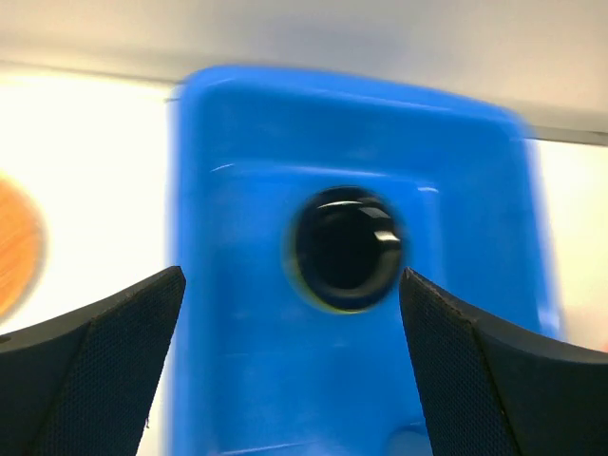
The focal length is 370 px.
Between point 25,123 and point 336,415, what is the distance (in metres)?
0.462

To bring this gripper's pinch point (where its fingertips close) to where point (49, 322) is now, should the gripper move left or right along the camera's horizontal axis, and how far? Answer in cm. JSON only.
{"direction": "left", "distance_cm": 5.5}

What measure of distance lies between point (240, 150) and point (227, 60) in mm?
105

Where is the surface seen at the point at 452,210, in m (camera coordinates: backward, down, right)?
(-0.502, -0.028, 0.201)

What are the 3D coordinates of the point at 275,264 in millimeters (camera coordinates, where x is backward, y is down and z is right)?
(-435, 39, -33)

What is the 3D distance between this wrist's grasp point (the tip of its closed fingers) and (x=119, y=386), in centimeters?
7.2

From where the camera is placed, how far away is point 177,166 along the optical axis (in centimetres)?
28.5

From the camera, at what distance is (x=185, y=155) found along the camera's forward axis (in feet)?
0.943

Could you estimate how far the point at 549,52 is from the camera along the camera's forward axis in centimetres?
42.7

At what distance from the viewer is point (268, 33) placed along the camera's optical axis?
1.244ft

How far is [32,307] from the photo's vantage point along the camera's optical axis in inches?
14.11

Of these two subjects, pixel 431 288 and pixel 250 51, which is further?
pixel 250 51

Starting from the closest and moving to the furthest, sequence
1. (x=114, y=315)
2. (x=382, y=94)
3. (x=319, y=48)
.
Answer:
1. (x=114, y=315)
2. (x=382, y=94)
3. (x=319, y=48)

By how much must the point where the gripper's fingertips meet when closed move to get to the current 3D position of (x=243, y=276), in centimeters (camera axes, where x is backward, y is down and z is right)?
(-27.2, 3.5, -6.2)

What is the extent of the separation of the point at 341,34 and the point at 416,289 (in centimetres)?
34.5

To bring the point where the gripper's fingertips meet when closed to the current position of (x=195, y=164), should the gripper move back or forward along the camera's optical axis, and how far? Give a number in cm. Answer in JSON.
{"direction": "forward", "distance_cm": 14.1}

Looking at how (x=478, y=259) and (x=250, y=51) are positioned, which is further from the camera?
(x=478, y=259)

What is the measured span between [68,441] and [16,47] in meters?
0.455

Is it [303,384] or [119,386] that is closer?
[119,386]

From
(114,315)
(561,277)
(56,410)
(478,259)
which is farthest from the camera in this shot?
(561,277)

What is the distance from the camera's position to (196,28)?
0.366m

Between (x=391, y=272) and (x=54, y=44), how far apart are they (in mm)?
443

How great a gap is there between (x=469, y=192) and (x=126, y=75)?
444 mm

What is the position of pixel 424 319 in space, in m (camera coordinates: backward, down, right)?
(-0.114, 0.027, 0.037)

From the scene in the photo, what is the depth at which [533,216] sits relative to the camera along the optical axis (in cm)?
39.4

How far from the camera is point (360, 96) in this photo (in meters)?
0.344

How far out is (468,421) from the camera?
0.083 metres
